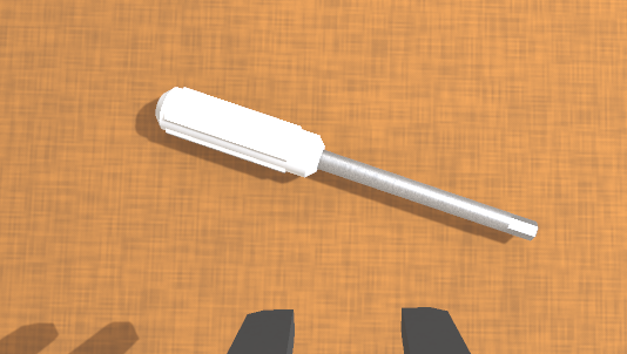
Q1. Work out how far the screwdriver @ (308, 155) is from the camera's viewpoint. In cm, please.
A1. Close to 17.6 cm.

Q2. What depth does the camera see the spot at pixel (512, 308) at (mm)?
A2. The depth is 185 mm.

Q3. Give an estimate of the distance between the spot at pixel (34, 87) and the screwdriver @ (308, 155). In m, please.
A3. Somewhere around 0.105 m.

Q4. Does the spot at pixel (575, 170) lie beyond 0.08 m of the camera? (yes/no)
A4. yes

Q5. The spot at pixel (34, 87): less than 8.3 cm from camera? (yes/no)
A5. no

